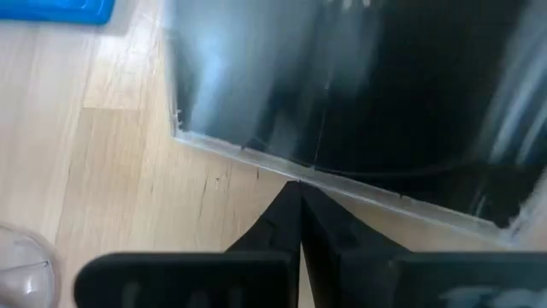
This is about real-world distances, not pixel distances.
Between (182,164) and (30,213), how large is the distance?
0.242 ft

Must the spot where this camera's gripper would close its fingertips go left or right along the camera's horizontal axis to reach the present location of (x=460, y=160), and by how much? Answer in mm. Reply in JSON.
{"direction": "right", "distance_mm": 44}

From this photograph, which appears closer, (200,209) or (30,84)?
(200,209)

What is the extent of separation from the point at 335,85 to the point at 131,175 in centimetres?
7.7

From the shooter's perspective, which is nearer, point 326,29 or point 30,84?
point 326,29

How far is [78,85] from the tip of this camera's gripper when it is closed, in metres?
0.10

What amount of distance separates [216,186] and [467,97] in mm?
79

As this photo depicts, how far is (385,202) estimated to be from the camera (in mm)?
83

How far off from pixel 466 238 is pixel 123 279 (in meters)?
0.09

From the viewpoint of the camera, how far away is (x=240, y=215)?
0.285 feet

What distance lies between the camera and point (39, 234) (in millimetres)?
109

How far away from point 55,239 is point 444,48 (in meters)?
0.15

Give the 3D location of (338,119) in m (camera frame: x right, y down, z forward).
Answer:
(0.021, -0.010, 0.087)

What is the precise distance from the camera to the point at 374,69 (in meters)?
0.08

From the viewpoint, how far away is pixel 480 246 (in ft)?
0.25

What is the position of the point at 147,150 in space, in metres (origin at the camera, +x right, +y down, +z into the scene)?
(-0.045, -0.001, 0.098)

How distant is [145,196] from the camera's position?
96mm

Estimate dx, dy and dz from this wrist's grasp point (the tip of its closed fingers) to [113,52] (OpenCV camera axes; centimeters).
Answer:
(-7.7, -6.0, 0.4)

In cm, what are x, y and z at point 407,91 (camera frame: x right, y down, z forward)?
(4.0, -1.8, 8.2)

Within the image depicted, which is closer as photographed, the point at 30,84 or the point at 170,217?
the point at 170,217

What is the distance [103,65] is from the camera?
0.373ft

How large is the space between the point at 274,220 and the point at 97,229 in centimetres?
7.0

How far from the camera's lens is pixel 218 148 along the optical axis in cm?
9.3

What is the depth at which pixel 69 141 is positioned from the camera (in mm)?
112
